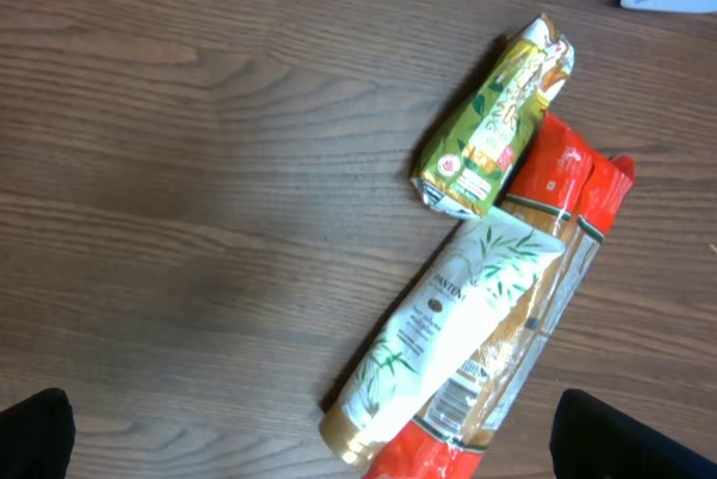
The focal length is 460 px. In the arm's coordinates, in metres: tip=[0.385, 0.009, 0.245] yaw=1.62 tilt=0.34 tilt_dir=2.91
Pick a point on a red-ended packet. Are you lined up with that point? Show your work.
Red-ended packet: at (570, 190)
Going straight down, the gripper lands at: (271, 256)
Offset right in the image ~ 0.201 m
Offset up in the image ~ 0.050 m
Image right, in the arm's axes = (cos(yaw), sin(yaw)) = (cos(1.62), sin(1.62)) = (-0.049, 0.999)
Image up, in the arm's axes = (-sin(yaw), cos(yaw)) = (-0.999, -0.049)
Move = offset right * image right + offset up * image up = 0.201 * (-0.049, 0.999) + 0.050 * (-0.999, -0.049) = (-0.060, 0.198) m
New position = tip + move = (0.385, 0.009) + (-0.060, 0.198) = (0.325, 0.207) m
Distance to move = sqrt((-0.060)**2 + 0.198**2) = 0.207 m
Lined up (within 0.02 m)? 0.207 >= 0.02, so no
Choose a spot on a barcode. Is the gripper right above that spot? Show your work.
Barcode: at (453, 399)
Going straight down, the gripper lands at: (271, 256)
Offset right in the image ~ 0.129 m
Offset up in the image ~ -0.099 m
Image right, in the arm's axes = (cos(yaw), sin(yaw)) = (cos(1.62), sin(1.62)) = (-0.049, 0.999)
Image up, in the arm's axes = (-sin(yaw), cos(yaw)) = (-0.999, -0.049)
Move = offset right * image right + offset up * image up = 0.129 * (-0.049, 0.999) + (-0.099) * (-0.999, -0.049) = (0.093, 0.134) m
New position = tip + move = (0.385, 0.009) + (0.093, 0.134) = (0.478, 0.143) m
Distance to move = sqrt(0.093**2 + 0.134**2) = 0.163 m
Lined up (within 0.02 m)? 0.163 >= 0.02, so no
